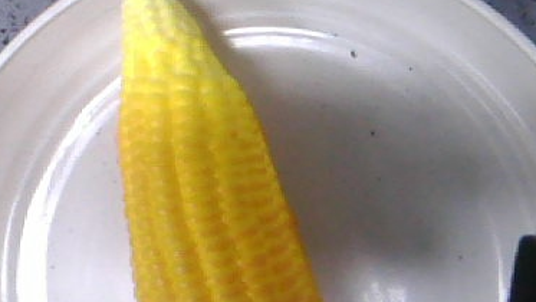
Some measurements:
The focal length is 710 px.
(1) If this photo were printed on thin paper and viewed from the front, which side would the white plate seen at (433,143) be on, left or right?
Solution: right
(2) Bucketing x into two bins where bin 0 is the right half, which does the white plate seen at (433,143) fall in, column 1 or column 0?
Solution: column 0
